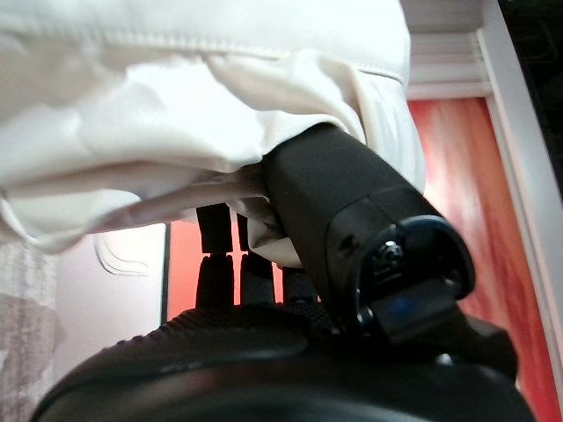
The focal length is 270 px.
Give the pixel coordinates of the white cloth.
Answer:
(176, 114)

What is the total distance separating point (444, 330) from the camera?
0.162 feet
